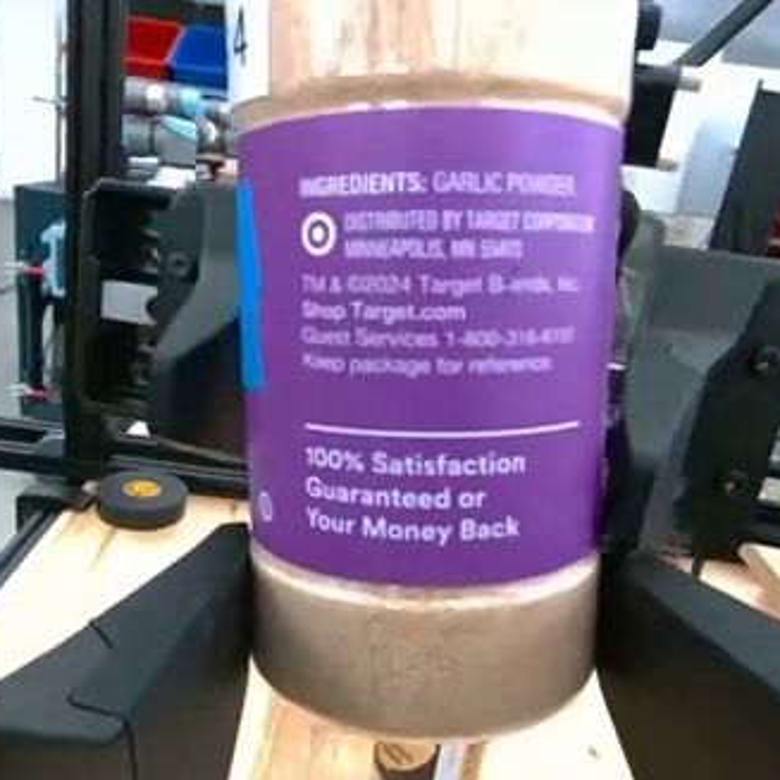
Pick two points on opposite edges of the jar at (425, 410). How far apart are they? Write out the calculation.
Physical size ~ 4.3 cm
Endpoints: (246, 410), (604, 410)
Size in pixels = 604 - 246 = 358 px
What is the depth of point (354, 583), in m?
0.088
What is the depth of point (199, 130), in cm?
265.9
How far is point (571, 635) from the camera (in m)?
0.092
